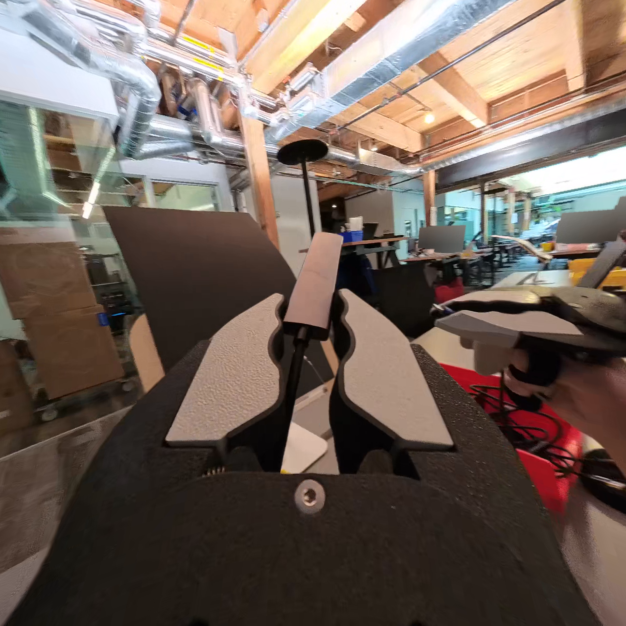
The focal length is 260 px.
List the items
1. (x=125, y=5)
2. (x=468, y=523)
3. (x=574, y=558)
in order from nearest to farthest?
(x=468, y=523), (x=574, y=558), (x=125, y=5)

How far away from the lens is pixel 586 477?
1.300ft

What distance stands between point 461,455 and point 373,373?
29 mm

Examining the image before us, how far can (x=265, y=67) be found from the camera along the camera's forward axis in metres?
2.497

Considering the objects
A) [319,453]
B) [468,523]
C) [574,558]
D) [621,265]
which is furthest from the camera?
[621,265]

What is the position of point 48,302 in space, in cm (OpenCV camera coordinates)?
(-222.3, -9.2, 220.4)

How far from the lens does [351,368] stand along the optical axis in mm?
83

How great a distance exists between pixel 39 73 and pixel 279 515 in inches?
121.51

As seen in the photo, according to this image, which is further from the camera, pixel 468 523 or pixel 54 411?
pixel 54 411

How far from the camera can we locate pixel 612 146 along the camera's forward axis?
4.516 metres

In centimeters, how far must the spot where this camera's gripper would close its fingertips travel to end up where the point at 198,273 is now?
37.5

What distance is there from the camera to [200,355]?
0.285 feet

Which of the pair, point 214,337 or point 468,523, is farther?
point 214,337

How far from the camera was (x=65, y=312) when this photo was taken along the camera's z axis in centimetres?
227.7

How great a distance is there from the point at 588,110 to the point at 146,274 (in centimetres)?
633.6

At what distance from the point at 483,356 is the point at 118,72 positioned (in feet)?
9.837

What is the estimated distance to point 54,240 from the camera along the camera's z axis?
2.220 metres

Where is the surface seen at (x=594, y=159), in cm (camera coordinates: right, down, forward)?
(520.2, -283.2, 485.9)

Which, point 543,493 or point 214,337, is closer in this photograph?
point 214,337

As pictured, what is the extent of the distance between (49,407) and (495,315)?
3325mm

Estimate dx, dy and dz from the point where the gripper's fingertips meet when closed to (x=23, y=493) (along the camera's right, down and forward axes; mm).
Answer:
(-1660, 1045, 1362)

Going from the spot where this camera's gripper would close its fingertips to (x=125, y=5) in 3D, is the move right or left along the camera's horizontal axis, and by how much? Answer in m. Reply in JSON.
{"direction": "left", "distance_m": 1.522}

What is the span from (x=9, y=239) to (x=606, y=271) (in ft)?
11.214

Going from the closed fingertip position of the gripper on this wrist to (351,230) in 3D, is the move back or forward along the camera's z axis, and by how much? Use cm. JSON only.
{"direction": "forward", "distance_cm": 246.0}

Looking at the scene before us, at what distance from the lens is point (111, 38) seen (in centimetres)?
199.5

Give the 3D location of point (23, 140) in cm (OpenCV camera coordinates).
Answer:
(-324.6, -193.7, 294.7)

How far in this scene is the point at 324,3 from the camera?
194.6 cm
